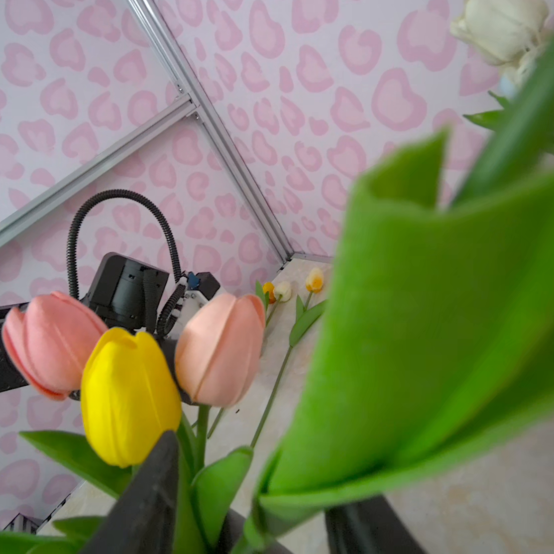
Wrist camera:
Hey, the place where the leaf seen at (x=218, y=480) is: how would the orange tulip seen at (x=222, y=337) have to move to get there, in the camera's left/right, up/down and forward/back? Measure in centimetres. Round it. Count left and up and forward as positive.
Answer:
(0, -5, 0)
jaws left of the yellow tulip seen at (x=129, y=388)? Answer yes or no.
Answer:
no
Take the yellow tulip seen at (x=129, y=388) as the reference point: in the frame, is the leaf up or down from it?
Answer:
down
